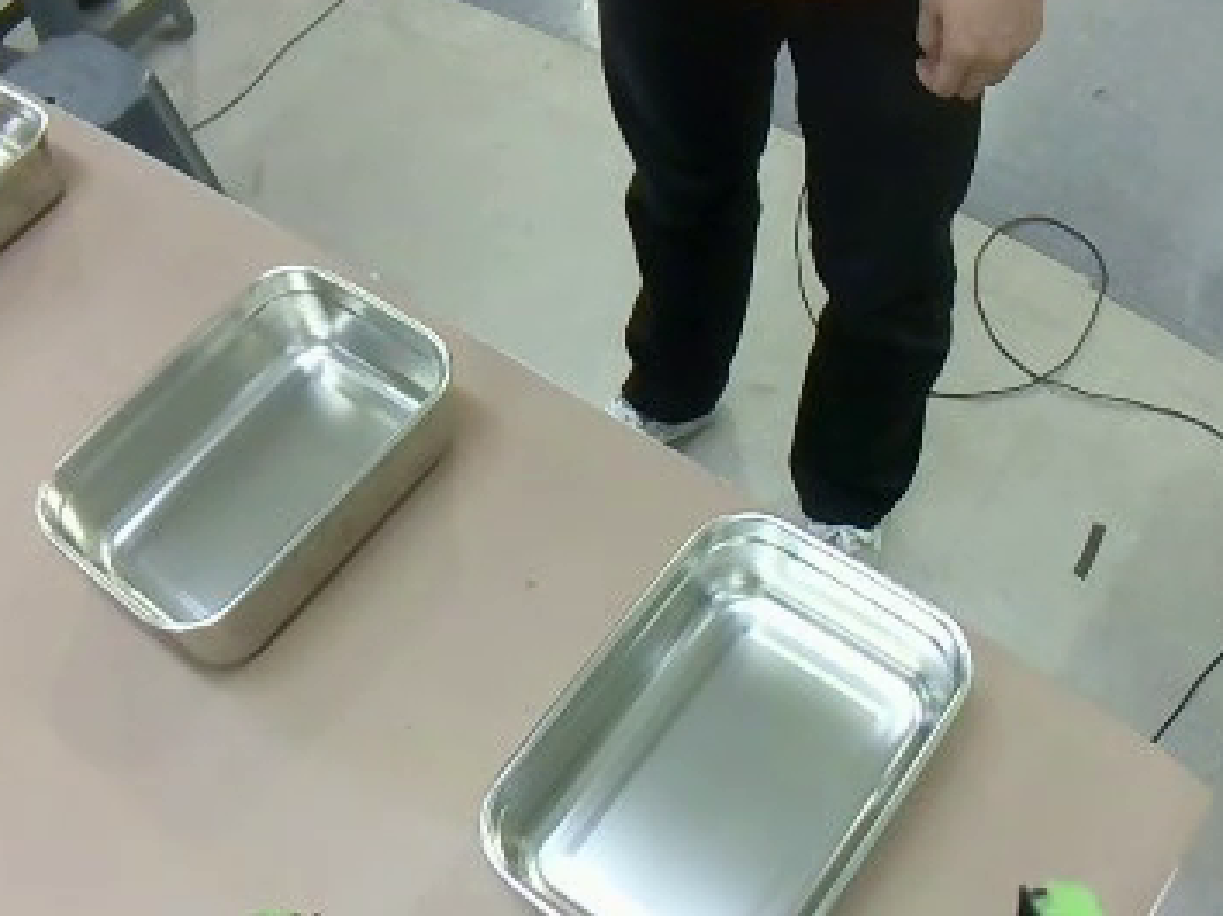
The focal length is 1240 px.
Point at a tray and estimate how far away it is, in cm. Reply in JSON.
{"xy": [709, 786], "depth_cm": 51.5}
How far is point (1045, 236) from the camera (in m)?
1.851
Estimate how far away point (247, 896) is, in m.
0.497
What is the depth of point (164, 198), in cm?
69.7
